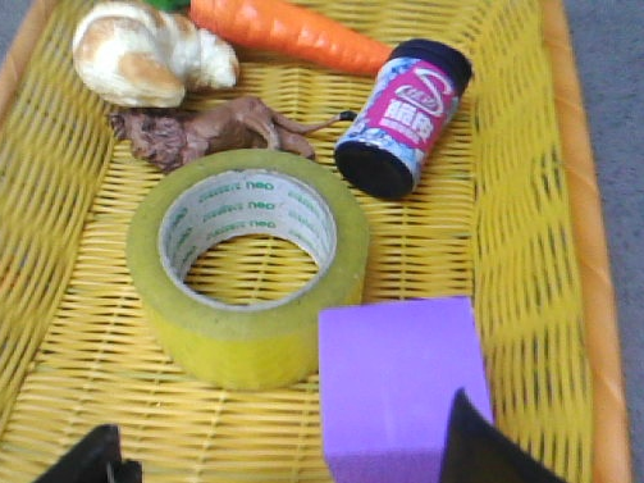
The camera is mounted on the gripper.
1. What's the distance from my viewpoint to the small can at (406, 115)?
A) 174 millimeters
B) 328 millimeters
B
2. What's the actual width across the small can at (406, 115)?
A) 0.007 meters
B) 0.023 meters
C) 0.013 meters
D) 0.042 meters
D
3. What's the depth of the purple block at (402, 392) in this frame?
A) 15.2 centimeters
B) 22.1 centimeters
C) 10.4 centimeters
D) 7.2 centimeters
B
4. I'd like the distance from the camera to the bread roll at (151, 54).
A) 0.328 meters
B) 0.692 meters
A
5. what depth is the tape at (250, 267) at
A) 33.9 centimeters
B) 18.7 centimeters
A
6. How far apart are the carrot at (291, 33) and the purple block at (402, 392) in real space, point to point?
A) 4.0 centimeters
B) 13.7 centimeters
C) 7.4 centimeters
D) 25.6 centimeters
D
